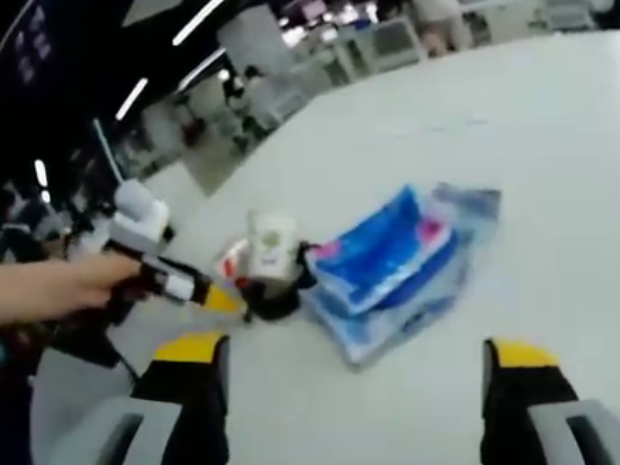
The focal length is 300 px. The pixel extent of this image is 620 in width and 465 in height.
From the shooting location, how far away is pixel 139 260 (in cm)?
30.0

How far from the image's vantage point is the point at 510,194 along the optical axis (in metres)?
0.277

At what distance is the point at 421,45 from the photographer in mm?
1926

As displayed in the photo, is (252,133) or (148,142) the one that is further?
(148,142)

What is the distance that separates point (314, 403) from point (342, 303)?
0.096m

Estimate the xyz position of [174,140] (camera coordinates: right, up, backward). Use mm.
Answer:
(-2454, 1560, -4765)

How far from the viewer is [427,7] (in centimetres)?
179.4

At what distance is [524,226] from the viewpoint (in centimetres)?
23.9

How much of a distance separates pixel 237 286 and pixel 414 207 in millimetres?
241

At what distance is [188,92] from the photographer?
455.6cm

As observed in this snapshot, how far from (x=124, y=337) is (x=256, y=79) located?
125.31 inches

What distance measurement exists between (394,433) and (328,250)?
20.1 cm

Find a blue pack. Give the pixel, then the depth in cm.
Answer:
(382,263), 27.9 cm

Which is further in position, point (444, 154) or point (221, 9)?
point (221, 9)

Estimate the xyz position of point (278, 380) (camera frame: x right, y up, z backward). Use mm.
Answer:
(-34, -145, -268)

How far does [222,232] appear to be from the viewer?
0.609 metres

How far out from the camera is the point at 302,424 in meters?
0.220

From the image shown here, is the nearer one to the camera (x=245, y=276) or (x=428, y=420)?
(x=428, y=420)
